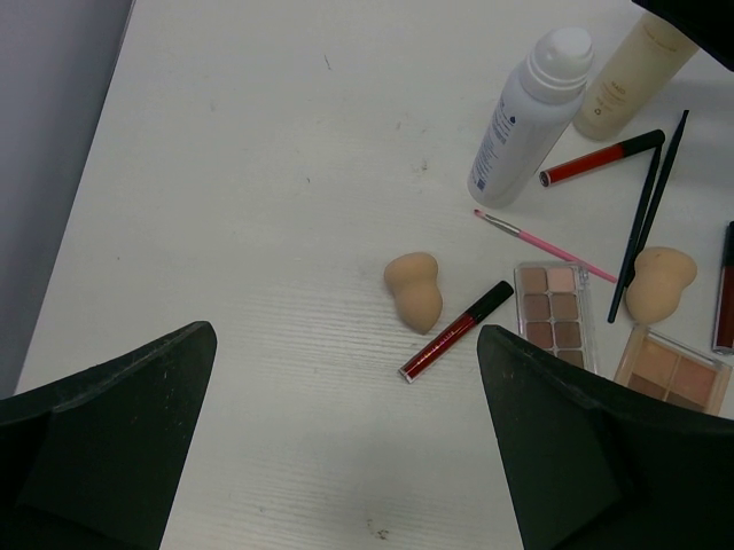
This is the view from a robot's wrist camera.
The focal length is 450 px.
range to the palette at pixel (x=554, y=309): 330 mm
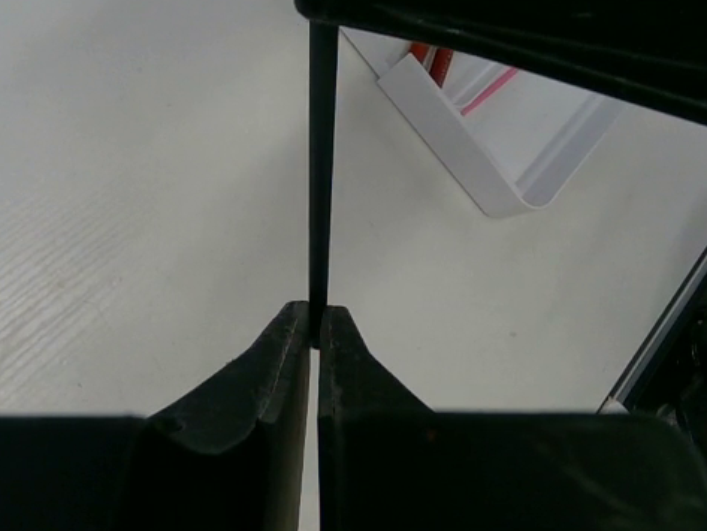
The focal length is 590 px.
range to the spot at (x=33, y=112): 301 mm
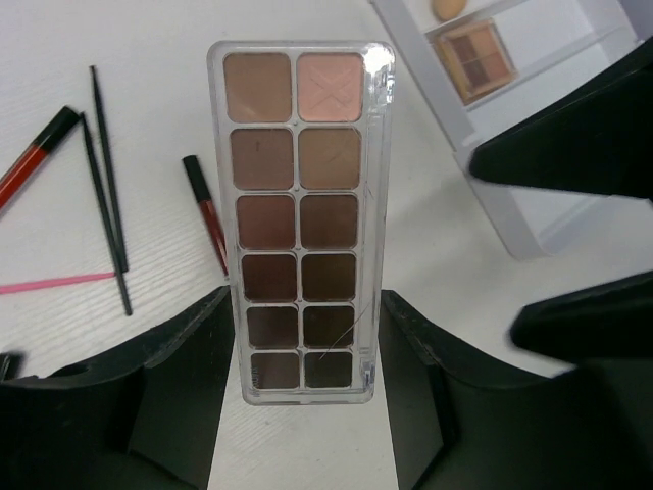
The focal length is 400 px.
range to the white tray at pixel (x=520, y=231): 379 mm
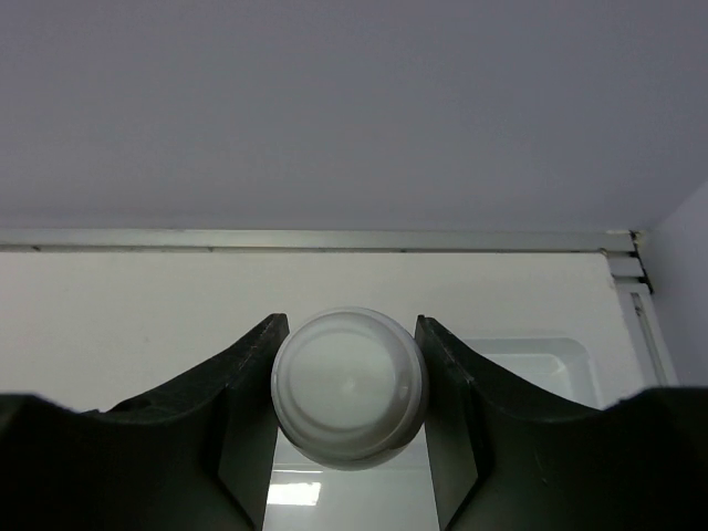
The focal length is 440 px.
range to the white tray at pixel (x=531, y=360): 377 mm
